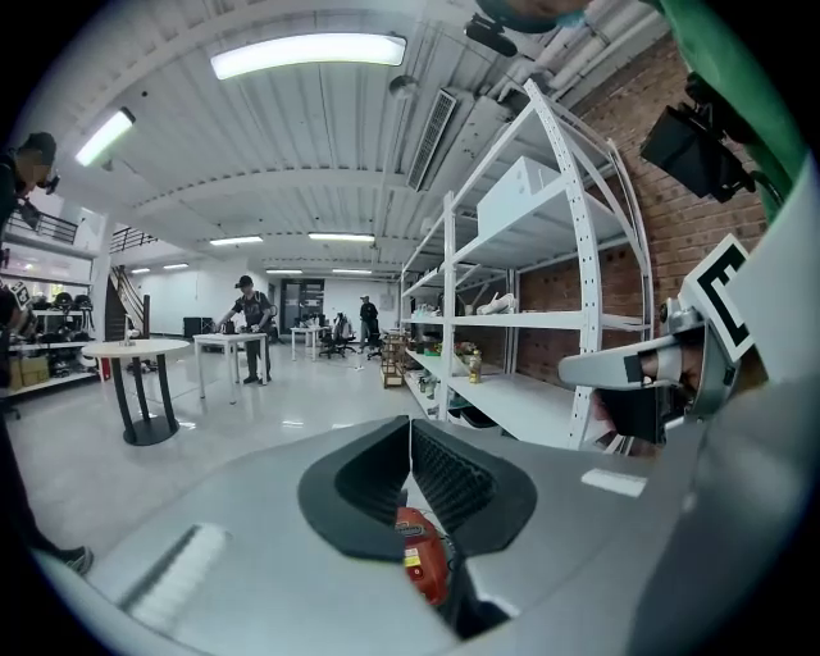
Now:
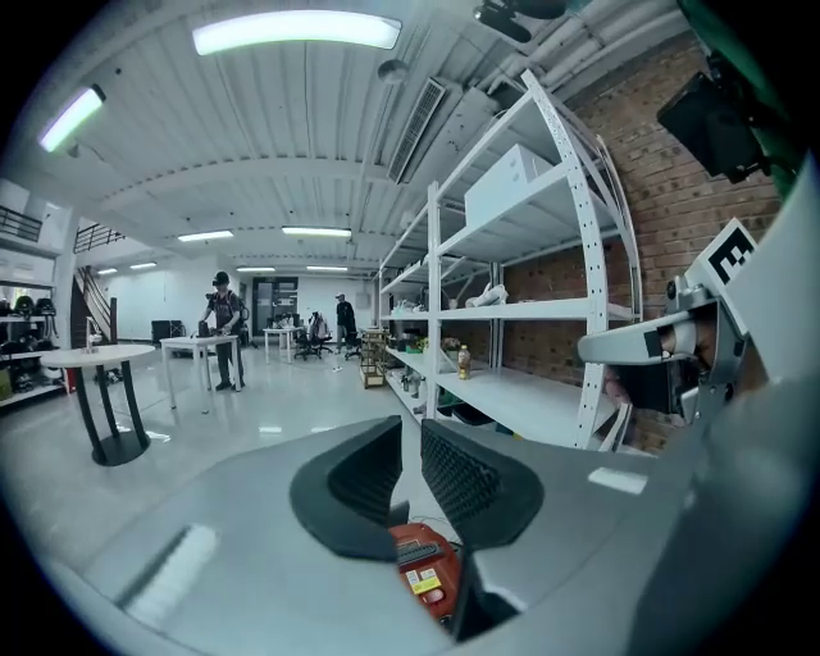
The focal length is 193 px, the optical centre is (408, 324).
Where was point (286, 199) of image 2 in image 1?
[312, 206]
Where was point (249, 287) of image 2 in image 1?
[277, 288]
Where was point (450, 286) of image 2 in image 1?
[467, 291]
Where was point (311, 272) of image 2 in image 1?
[337, 274]
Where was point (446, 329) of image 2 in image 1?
[464, 334]
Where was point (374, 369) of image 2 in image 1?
[394, 370]
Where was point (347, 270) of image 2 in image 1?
[372, 273]
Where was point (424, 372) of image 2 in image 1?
[439, 374]
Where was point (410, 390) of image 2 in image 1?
[427, 391]
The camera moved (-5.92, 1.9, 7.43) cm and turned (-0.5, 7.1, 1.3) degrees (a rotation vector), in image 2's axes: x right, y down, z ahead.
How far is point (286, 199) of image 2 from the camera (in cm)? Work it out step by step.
In image 1: (312, 206)
Lens distortion: too large to triangulate
Depth ≈ 248.8 cm
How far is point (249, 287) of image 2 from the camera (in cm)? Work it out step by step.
In image 1: (277, 288)
Lens distortion: too large to triangulate
Depth ≈ 453.0 cm
